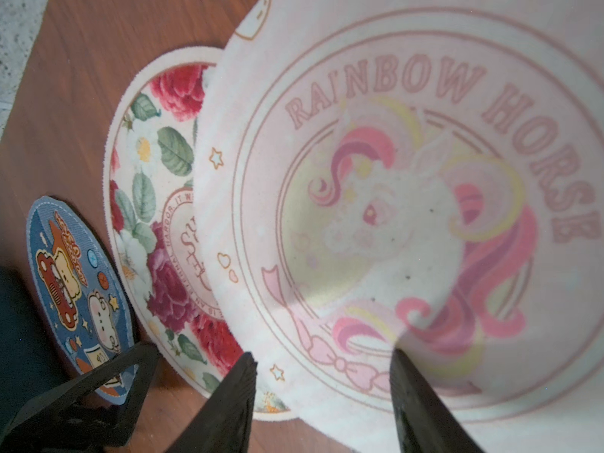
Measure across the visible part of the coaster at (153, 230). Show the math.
True size ~ 17.5 cm
Opposite edges: (157, 58), (180, 374)
Apparent size = sqrt((180 - 157)**2 + (374 - 58)**2) = 317 px
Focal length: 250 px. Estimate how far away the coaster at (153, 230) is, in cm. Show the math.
Distance = focal length * true size / apparent size = 250 * 17.5 / 317 = 13.8 cm
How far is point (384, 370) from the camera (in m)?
0.10
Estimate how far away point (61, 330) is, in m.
0.26
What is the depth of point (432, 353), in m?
0.09
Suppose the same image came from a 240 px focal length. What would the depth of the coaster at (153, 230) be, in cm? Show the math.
Distance = focal length * true size / apparent size = 240 * 17.5 / 317 = 13.2 cm
